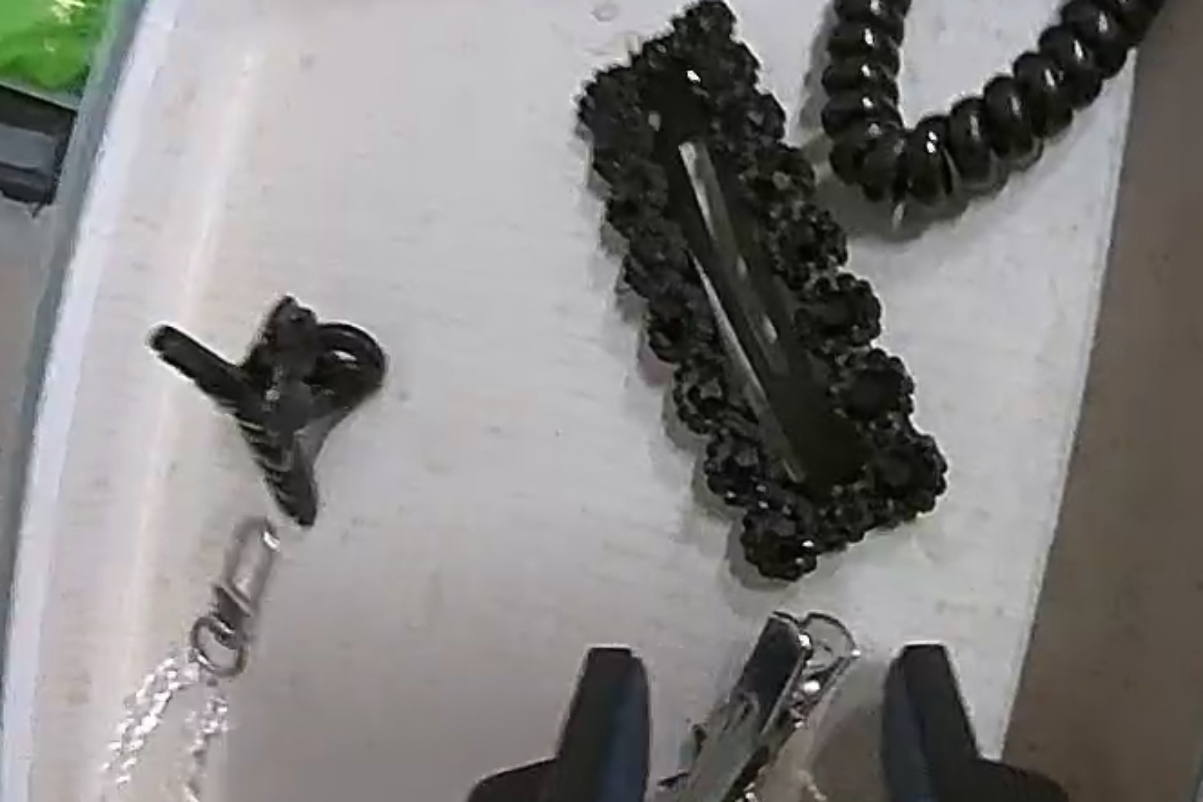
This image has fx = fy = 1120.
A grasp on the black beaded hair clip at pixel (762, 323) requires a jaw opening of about 3 centimetres.
